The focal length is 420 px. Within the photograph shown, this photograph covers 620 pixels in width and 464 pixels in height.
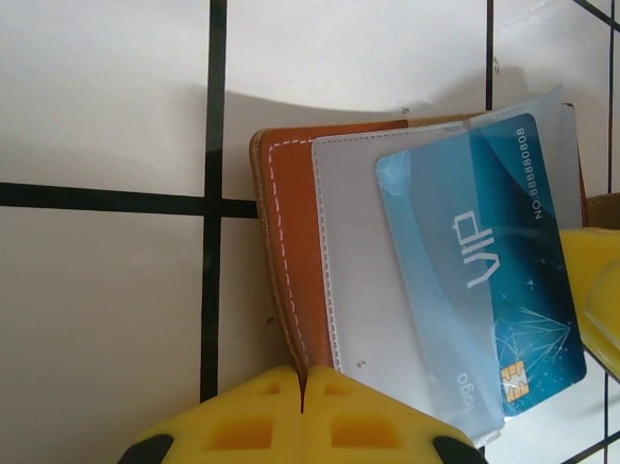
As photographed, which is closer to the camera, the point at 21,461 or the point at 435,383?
the point at 21,461

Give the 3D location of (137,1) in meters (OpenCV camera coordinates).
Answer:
(-0.033, -0.044, 0.080)

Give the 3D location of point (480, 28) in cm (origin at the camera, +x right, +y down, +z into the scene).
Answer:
(5.8, -6.9, 14.4)

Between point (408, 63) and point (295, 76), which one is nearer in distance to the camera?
point (295, 76)

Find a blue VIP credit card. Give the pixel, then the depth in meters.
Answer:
(480, 265), 0.111 meters

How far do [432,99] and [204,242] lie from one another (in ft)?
0.276

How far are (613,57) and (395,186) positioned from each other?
18.0 centimetres

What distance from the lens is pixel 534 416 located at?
0.164 m

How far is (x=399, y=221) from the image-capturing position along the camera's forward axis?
0.099 meters

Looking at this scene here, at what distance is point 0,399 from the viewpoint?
0.220 feet

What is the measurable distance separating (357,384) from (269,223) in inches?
1.42

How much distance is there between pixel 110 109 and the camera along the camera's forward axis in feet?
0.252

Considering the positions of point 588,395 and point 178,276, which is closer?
point 178,276

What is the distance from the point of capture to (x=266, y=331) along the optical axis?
96mm

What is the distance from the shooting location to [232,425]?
0.071 meters

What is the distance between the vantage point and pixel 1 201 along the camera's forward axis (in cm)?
6.7

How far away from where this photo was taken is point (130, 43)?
79mm

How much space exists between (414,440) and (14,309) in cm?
6.8
